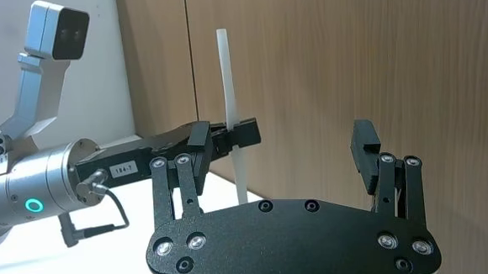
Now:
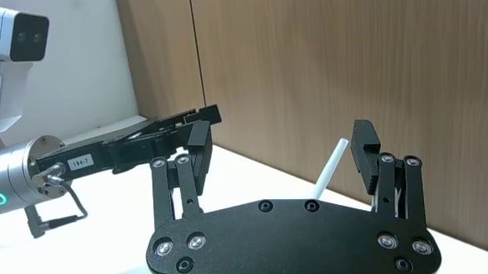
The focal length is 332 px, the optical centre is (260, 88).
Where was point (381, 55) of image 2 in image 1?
[371, 89]
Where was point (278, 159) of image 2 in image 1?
[268, 189]
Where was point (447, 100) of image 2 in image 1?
[437, 139]
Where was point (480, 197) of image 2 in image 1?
[473, 245]
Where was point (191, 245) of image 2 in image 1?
on the gripper
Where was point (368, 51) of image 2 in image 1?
[358, 84]
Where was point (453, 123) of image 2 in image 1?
[444, 165]
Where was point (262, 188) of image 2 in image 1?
hidden
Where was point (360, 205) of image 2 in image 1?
hidden
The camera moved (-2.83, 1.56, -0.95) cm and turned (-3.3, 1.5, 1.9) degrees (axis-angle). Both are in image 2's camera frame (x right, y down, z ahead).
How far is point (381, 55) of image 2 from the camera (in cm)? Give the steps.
In image 1: (371, 89)
Lens distortion: small
Corrected for the turn = (371, 89) rotated by (3.3, -1.5, -1.9) degrees = (361, 66)
Disparity in x = 361 - 381 = -20 px
Pixels from centre = 361 - 260 = 101 px
Depth = (focal length × move right - pixels from centre × move ahead) / disparity = (332 × (-2.83) - 101 × (-0.95)) / (-20) = (-939.56 - (-95.95)) / (-20) = -843.61 / (-20) = 42.2 cm
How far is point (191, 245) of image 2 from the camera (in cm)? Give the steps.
In image 1: it moves with the camera, so can't triangulate
Depth by eye ≈ 10.8 cm
